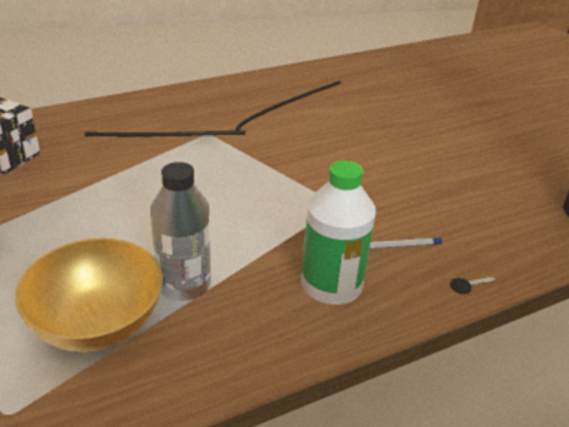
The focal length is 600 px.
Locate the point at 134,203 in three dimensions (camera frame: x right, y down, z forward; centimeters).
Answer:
(-18.6, -1.3, 73.2)

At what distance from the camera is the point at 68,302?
585mm

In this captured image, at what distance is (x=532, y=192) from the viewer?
0.800m

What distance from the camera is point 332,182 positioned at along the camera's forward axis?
556mm

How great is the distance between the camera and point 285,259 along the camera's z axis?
666 millimetres

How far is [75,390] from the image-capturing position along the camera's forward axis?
1.686 feet

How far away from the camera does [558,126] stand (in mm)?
952

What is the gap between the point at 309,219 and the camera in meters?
0.579

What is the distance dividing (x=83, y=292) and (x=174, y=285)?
0.093 meters

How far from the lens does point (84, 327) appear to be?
0.565m

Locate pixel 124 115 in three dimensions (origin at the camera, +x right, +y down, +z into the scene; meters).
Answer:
(-0.248, -0.152, 0.913)

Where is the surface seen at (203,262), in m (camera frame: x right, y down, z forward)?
(-0.080, 0.048, 0.590)

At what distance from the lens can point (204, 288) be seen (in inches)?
24.11
